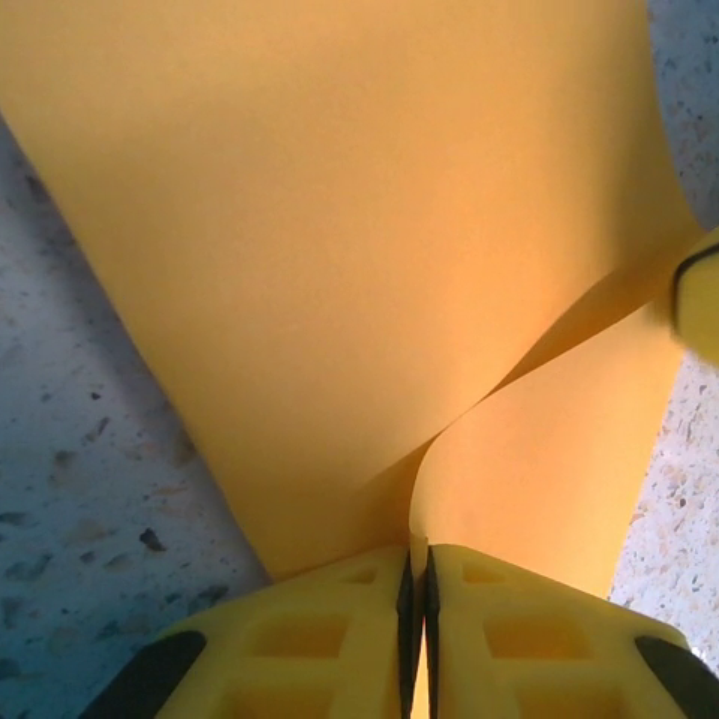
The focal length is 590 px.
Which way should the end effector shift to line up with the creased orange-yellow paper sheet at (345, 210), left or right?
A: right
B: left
B
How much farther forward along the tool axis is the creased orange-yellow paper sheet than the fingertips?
0.5 inches
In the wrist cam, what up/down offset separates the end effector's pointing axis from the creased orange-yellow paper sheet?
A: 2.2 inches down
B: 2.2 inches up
B
